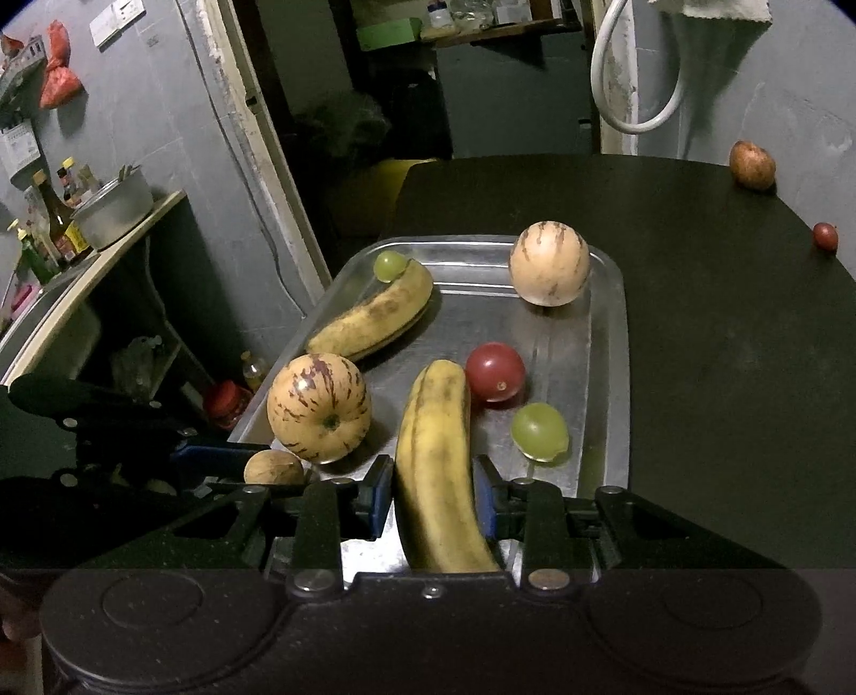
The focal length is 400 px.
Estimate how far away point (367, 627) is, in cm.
4.5
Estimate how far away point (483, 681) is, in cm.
3.6
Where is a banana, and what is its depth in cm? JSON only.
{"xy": [436, 455], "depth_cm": 13.4}
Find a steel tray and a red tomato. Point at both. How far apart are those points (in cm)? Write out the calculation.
Steel tray: at (607, 374), depth ≈ 19.7 cm
Red tomato: at (494, 371), depth ≈ 19.6 cm
Difference in the image plane ≈ 6.1 cm
Depth difference = 19.7 - 19.6 = 0.1 cm
Total distance = √(difference in the image plane² + depth difference²) = √(6.1² + 0.1²) = 6.1 cm
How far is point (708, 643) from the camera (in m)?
0.034
